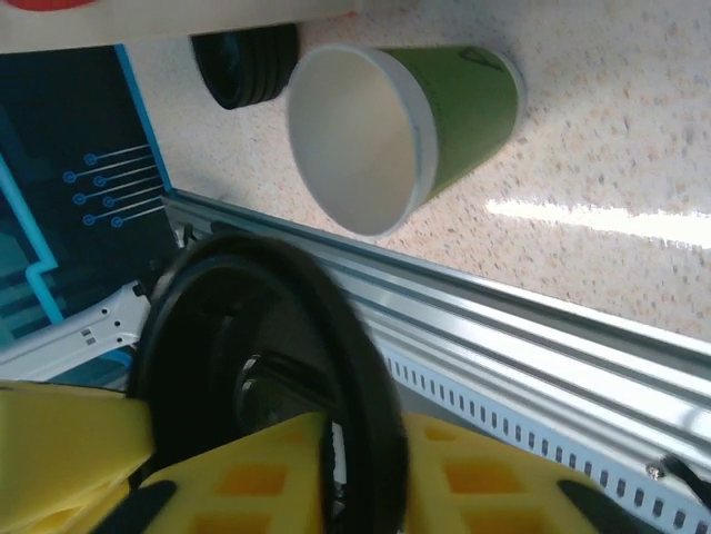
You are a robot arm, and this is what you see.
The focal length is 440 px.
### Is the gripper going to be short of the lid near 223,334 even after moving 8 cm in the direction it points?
no

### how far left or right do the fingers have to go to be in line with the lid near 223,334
left: 41 mm

